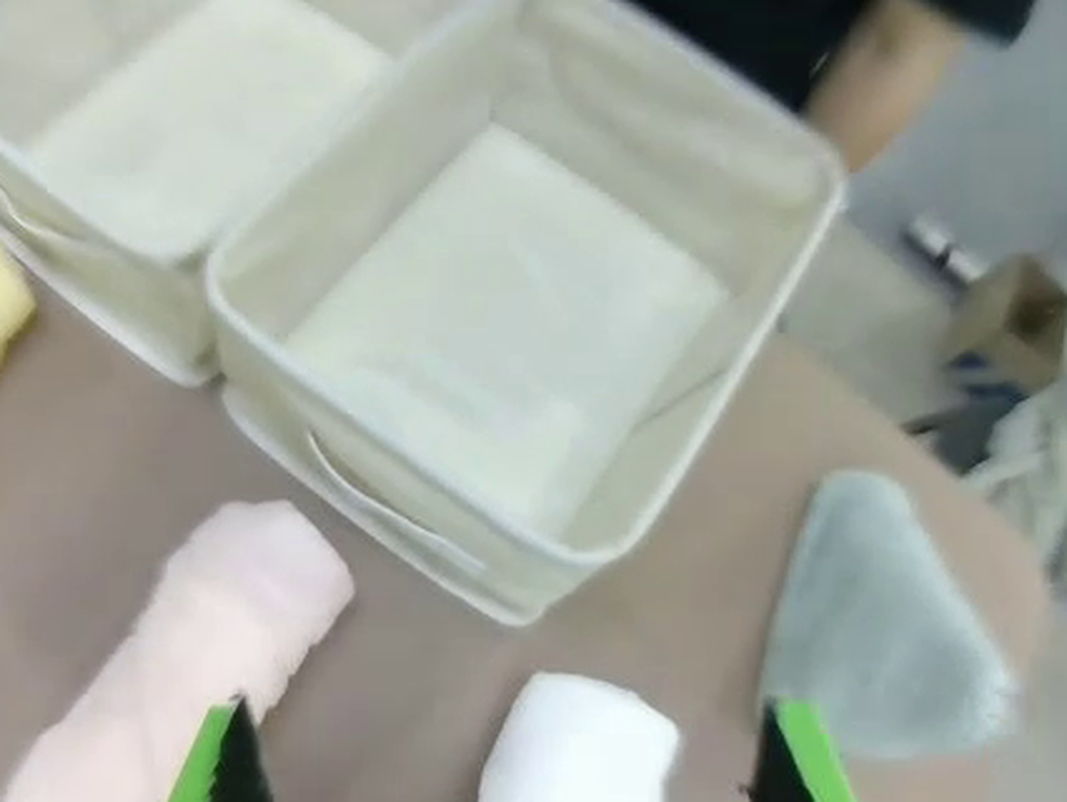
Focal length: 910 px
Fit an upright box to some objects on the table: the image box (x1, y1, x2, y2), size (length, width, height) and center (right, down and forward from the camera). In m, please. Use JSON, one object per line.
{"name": "gray folded cloth", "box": [756, 471, 1017, 759], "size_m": [0.179, 0.048, 0.191], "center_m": [0.187, 0.098, 0.452]}

